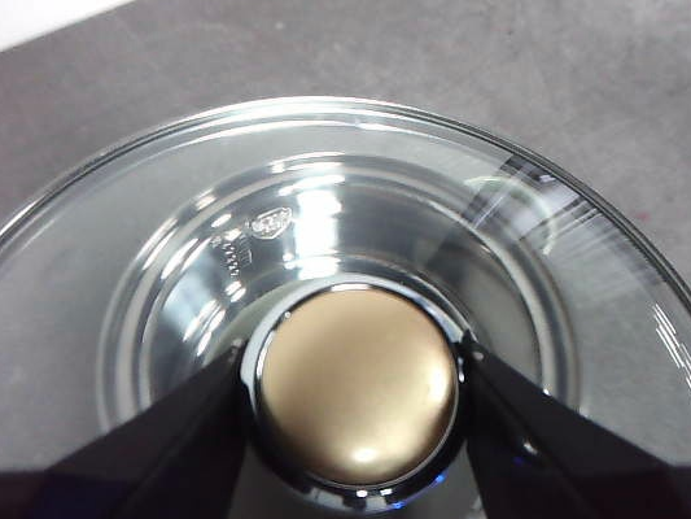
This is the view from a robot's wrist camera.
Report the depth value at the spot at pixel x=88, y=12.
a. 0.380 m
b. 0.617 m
b
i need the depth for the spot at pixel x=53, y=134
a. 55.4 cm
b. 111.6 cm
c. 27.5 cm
a
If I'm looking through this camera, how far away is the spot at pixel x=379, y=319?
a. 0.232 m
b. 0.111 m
b
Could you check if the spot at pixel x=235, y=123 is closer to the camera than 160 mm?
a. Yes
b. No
b
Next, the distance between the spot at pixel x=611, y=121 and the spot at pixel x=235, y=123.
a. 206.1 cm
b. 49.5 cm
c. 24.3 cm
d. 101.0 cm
b
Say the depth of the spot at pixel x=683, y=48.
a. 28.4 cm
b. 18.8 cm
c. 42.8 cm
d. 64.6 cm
d
